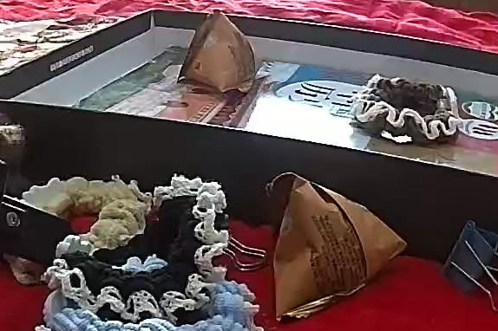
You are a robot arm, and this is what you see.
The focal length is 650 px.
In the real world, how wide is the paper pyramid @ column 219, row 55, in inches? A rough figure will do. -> 2 inches
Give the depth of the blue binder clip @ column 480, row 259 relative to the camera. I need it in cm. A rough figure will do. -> 23 centimetres
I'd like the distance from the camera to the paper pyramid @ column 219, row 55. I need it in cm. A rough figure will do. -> 39 centimetres
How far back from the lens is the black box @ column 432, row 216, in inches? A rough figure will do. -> 9 inches
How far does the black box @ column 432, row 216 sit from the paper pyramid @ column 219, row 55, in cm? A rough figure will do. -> 20 centimetres
